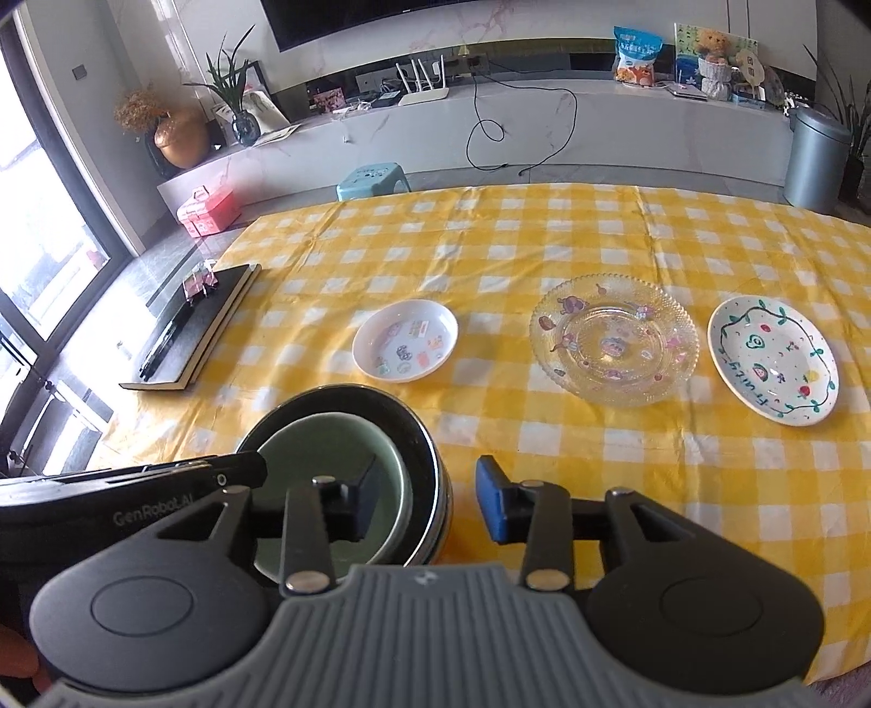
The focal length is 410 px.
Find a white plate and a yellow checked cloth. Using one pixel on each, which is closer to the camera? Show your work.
White plate: pixel (409, 337), depth ≈ 37.6 cm
Yellow checked cloth: pixel (319, 291), depth ≈ 46.6 cm
Depths: 37.6 < 46.6
Answer: white plate
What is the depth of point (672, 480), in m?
0.239
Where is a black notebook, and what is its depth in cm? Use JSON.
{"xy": [195, 340], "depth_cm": 42.9}
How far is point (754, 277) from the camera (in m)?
0.329
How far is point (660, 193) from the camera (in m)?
0.457
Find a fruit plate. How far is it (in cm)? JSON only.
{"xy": [615, 340], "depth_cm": 32.1}
